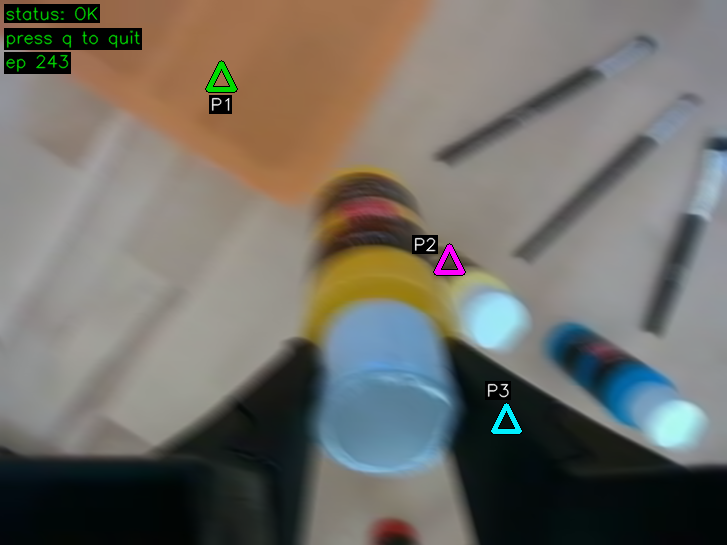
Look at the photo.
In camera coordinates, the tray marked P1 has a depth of 27.4 cm.
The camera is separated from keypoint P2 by 28.0 cm.
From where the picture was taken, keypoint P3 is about 7.3 cm away.
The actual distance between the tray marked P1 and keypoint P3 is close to 26.2 cm.
